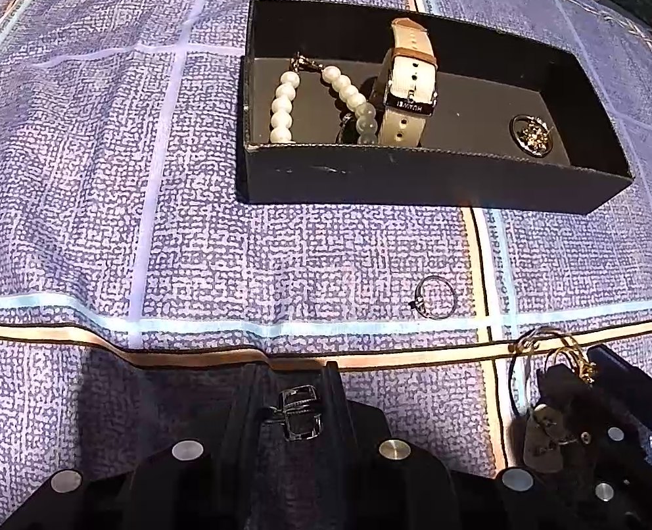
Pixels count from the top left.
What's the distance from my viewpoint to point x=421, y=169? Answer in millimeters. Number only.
157
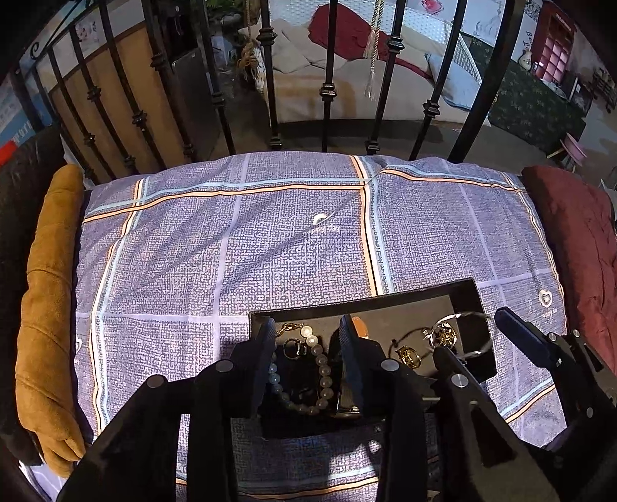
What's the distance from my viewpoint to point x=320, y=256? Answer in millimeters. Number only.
228
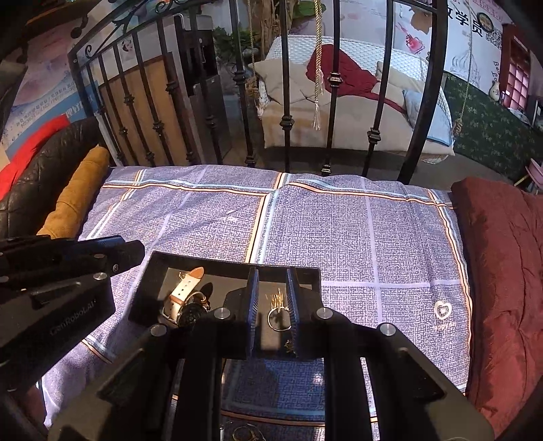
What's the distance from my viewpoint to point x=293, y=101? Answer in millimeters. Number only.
1060
